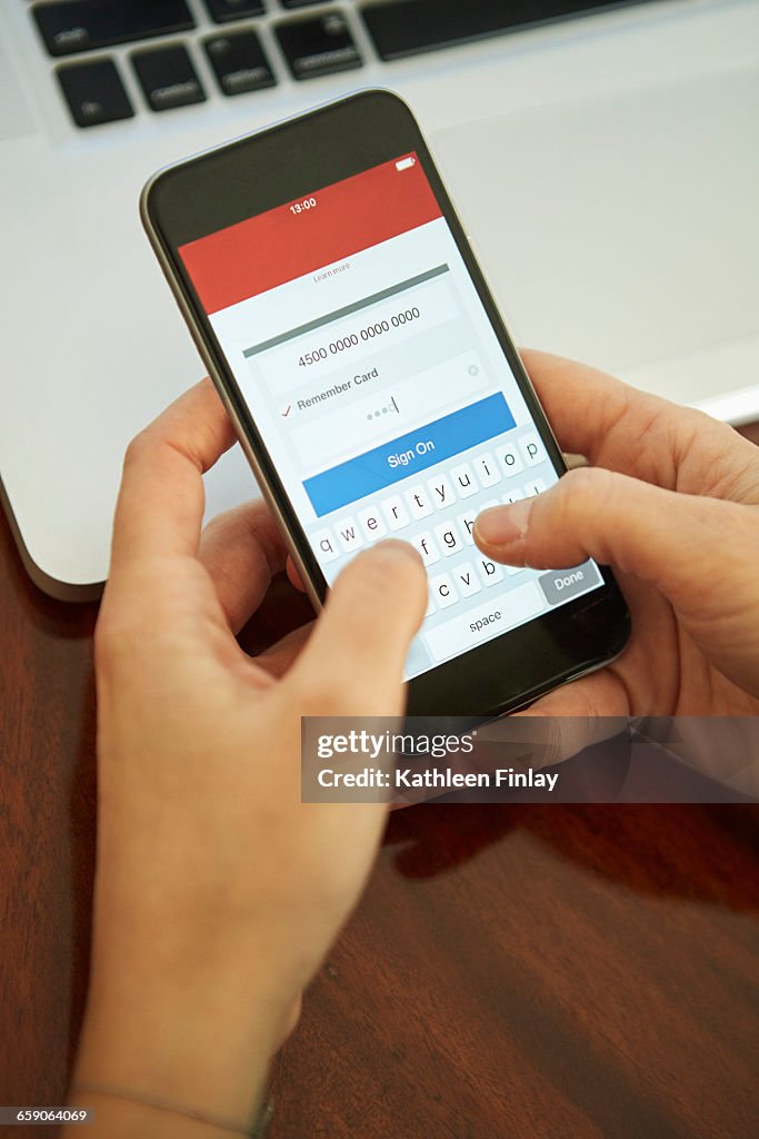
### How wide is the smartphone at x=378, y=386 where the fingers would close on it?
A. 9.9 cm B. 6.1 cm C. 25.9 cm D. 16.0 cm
B. 6.1 cm

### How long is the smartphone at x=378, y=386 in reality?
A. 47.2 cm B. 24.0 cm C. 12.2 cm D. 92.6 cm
C. 12.2 cm

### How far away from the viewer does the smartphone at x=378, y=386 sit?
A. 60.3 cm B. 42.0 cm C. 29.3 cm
C. 29.3 cm

